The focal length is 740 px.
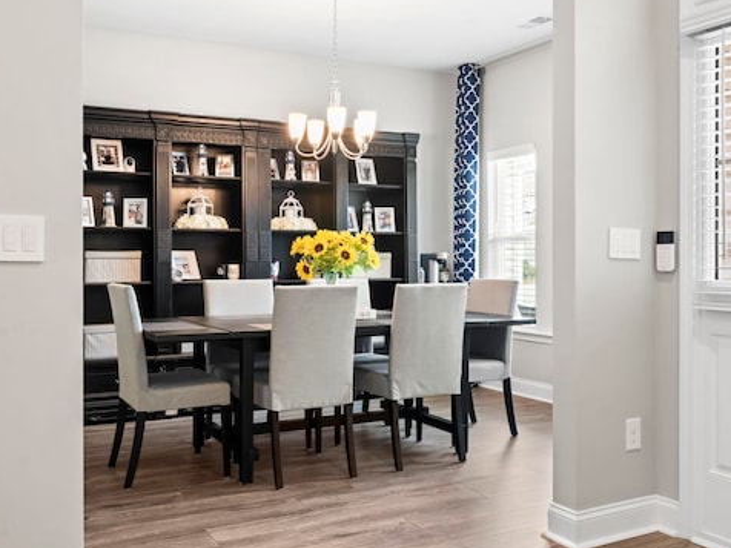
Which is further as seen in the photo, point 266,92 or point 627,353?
point 266,92

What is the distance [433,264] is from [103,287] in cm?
289

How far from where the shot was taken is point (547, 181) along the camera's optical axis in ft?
20.4

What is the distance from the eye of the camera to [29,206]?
1.92 meters

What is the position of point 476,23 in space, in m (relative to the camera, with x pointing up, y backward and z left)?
(1.93, -5.72, -0.86)

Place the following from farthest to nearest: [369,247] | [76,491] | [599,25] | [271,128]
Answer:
[271,128] → [369,247] → [599,25] → [76,491]

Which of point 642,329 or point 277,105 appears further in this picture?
point 277,105

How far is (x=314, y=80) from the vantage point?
6.54m

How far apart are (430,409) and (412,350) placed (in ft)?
5.83

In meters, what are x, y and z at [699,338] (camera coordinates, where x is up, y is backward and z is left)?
(-0.25, -2.95, -1.29)

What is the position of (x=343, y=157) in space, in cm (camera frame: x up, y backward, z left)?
(102, -643, 20)

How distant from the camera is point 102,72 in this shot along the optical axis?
225 inches

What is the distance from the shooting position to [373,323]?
14.3 ft

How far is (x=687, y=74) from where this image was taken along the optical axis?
2979 millimetres

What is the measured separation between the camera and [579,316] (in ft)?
9.61

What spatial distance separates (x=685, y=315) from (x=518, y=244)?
3.69 meters

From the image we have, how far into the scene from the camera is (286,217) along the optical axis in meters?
6.39

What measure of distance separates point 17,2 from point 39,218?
0.57m

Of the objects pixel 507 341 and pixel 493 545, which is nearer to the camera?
pixel 493 545

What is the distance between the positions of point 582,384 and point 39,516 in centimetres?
199

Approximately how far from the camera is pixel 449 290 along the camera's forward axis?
163 inches

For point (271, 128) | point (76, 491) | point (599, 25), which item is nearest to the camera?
point (76, 491)

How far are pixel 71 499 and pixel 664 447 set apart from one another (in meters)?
2.31
